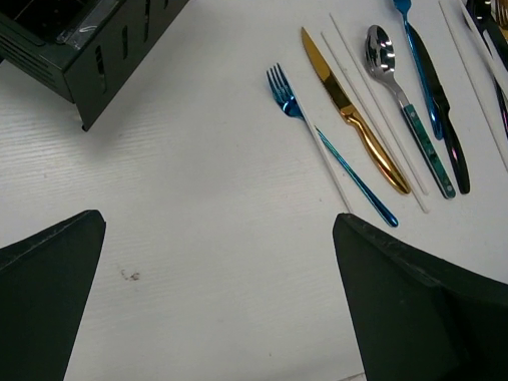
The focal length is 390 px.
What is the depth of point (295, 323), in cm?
37.1
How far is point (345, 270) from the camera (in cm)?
13.6
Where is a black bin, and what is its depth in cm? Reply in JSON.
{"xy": [81, 18], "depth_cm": 24.4}
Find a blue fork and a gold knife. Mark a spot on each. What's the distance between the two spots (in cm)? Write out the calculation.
Blue fork: pixel (282, 91), depth ≈ 40.9 cm
Gold knife: pixel (351, 114), depth ≈ 42.4 cm
Difference in the image plane ≈ 8.0 cm
Depth difference = 42.4 - 40.9 = 1.5 cm
Distance = sqrt(difference in the image plane^2 + depth difference^2) = sqrt(8.0^2 + 1.5^2) = 8.1 cm
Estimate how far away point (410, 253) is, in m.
0.10
